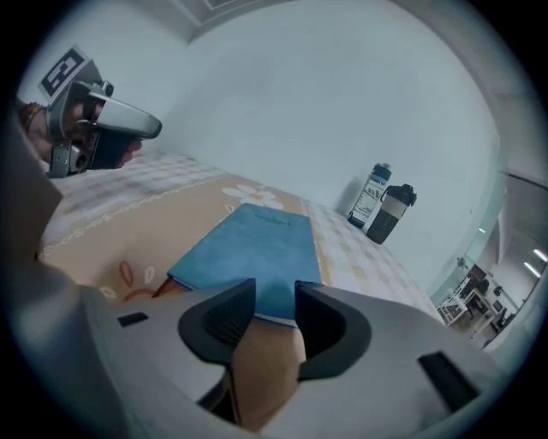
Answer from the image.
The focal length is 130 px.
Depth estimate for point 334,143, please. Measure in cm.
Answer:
46.2
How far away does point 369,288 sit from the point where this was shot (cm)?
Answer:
16.4
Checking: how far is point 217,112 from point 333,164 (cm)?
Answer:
56.3
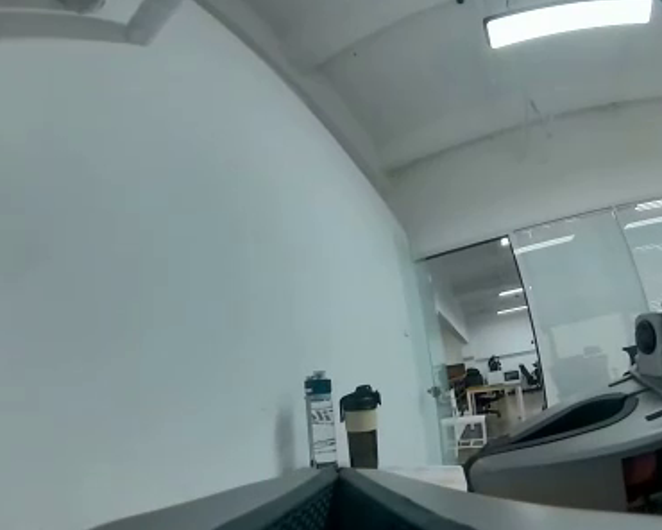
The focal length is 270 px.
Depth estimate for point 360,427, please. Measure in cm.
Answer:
55.9
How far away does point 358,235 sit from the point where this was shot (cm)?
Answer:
159.6
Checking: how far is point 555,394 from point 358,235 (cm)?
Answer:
250.6
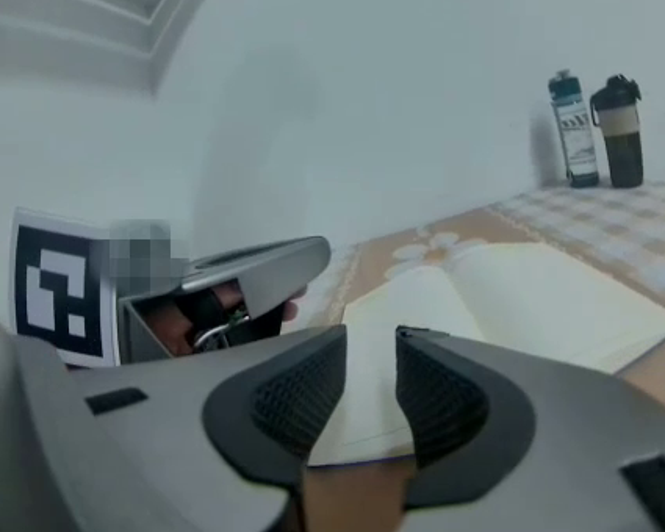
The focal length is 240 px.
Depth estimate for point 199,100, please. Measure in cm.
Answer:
57.8
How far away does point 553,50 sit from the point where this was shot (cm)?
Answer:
27.1
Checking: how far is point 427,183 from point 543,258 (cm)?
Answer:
35.7
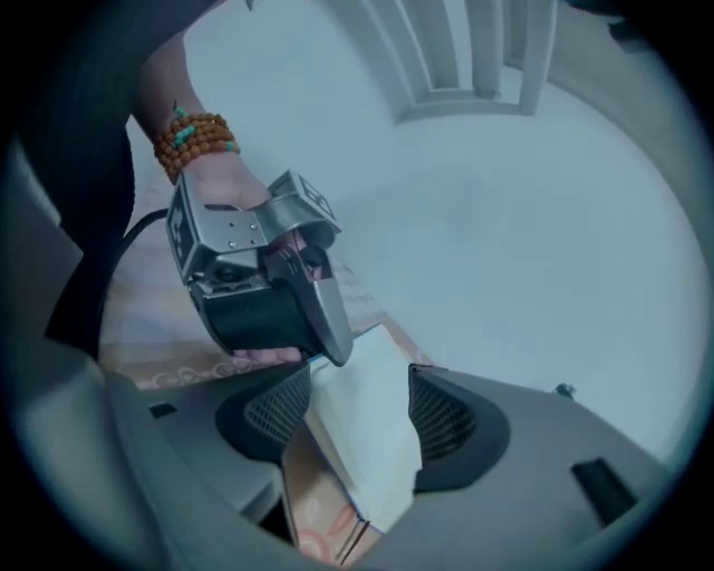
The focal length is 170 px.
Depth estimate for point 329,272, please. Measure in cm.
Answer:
14.6
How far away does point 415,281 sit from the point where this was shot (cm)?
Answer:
54.7
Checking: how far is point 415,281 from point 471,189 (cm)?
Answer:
39.4
